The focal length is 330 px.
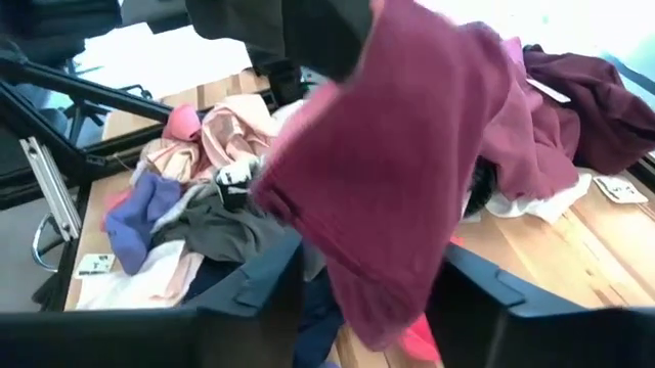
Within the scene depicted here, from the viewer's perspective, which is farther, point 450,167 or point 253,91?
point 253,91

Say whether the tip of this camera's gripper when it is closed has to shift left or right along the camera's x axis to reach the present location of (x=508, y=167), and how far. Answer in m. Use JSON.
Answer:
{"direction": "right", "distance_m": 0.170}

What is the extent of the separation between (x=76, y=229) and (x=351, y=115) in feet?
1.860

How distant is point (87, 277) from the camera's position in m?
0.428

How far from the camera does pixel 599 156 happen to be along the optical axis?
0.393m

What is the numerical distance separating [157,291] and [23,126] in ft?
1.054

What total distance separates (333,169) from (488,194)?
0.352 meters

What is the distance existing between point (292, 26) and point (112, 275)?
460mm

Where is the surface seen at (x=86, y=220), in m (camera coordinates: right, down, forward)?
(-0.372, 0.055, 0.492)

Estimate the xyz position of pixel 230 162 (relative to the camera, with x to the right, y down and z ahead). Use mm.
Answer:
(-145, -30, 467)

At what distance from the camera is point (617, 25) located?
196.1 cm

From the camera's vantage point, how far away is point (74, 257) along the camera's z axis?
1.497ft

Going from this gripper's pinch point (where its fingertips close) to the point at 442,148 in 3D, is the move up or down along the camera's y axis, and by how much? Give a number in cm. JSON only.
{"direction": "up", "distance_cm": 2.6}

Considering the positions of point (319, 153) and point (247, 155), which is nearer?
point (319, 153)

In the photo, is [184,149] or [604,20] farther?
[604,20]

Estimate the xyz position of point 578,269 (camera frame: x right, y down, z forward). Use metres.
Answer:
(0.259, 0.091, 0.348)

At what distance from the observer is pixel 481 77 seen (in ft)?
0.225

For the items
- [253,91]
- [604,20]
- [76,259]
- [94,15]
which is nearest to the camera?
[94,15]

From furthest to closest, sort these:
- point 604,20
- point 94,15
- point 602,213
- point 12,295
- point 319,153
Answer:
point 604,20 → point 12,295 → point 602,213 → point 94,15 → point 319,153

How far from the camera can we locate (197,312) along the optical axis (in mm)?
36

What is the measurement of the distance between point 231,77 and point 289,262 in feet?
2.182

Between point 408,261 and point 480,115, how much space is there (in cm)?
3.5

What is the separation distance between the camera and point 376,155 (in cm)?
6.7

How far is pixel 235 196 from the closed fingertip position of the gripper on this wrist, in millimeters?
294

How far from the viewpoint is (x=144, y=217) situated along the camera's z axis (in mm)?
426

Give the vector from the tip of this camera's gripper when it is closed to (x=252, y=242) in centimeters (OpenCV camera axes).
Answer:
(-9.8, 4.5, 24.4)

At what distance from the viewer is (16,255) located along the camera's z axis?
1409 mm
